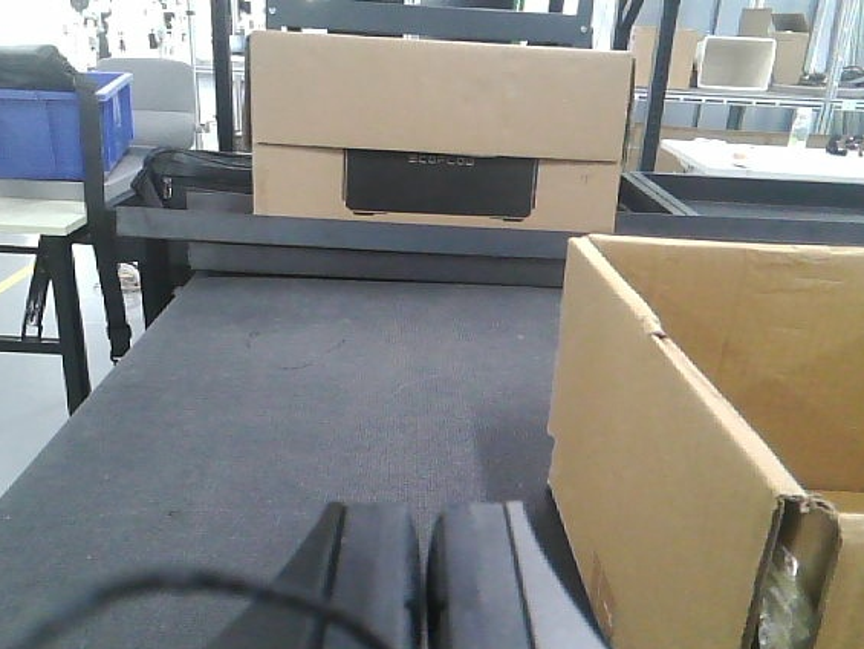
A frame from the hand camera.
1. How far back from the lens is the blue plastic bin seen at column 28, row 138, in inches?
55.4 inches
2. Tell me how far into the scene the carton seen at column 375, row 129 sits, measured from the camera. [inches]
37.5 inches
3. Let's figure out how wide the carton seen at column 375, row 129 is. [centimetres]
22.2 centimetres
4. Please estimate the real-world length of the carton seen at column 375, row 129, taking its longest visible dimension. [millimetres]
470 millimetres
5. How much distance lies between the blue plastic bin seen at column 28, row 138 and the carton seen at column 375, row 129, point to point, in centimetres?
80.8 centimetres
